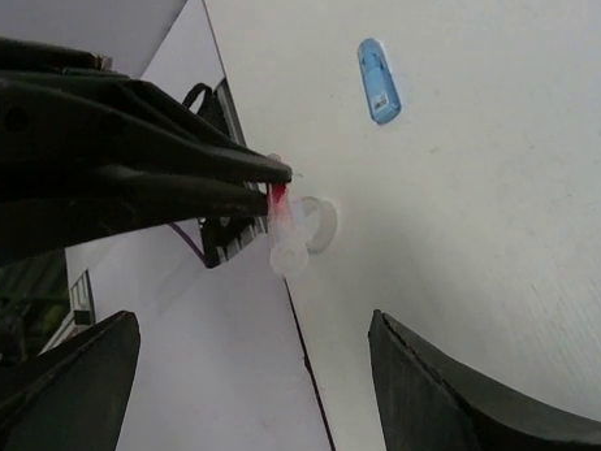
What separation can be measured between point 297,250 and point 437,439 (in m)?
0.08

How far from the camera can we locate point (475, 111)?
1.319ft

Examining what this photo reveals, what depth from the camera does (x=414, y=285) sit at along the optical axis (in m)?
0.42

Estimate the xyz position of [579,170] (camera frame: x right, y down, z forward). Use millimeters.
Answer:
(180, -35, 340)

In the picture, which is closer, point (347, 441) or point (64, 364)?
point (64, 364)

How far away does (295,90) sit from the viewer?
1.857 feet

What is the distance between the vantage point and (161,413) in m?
0.68

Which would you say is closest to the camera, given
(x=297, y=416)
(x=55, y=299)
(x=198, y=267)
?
(x=297, y=416)

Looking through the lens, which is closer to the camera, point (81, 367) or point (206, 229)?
point (81, 367)

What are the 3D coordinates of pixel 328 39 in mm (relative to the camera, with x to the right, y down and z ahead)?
(28, -190, 541)

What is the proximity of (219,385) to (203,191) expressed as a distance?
1.465 ft

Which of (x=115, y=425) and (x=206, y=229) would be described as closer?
(x=115, y=425)

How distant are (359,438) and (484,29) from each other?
34.8 centimetres

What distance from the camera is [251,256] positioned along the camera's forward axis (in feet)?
1.90

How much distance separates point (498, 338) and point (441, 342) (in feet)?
0.15

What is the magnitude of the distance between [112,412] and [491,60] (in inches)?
14.88

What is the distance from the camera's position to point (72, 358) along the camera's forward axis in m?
0.10

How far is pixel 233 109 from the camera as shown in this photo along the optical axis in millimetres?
654

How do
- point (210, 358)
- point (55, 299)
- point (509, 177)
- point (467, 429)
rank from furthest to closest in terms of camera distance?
1. point (55, 299)
2. point (210, 358)
3. point (509, 177)
4. point (467, 429)

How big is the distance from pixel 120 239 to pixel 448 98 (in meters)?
0.63

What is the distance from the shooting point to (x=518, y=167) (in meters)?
0.37

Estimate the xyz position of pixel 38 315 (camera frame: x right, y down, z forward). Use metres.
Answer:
(-1.764, 0.601, 3.299)

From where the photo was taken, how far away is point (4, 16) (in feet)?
2.37
